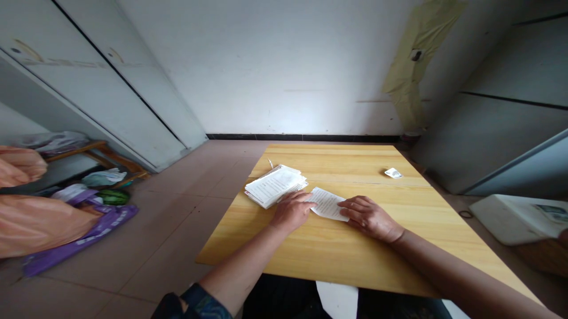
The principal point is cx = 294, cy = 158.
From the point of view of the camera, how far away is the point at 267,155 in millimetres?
627

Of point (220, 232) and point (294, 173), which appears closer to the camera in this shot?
point (220, 232)

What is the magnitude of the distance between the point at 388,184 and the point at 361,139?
4.707ft

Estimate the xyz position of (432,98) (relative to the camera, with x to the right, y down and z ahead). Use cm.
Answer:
(108.8, -62.5, 110.3)

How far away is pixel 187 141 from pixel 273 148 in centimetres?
151.2

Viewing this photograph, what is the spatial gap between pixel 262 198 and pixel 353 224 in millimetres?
242

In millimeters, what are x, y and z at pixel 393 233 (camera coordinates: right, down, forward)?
(195, 199, 276)

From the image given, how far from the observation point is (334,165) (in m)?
0.542

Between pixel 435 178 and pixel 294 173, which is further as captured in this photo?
pixel 435 178

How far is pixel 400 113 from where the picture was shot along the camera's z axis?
4.410ft

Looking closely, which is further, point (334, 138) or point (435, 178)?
point (334, 138)

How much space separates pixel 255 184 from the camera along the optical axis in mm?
445

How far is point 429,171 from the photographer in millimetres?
1084

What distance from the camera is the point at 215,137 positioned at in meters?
1.917

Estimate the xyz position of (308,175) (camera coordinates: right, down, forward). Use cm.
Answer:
(4.7, 8.6, 50.2)

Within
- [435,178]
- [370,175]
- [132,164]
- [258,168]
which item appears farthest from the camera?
[132,164]

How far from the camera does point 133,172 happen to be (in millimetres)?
1304

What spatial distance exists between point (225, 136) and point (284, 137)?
80.5cm

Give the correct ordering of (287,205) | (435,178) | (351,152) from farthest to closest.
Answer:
(435,178) > (351,152) > (287,205)

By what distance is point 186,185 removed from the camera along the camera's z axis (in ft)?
3.894

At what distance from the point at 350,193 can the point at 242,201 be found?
1.066 feet

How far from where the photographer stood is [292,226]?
1.007 ft

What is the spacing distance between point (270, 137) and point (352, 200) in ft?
5.218
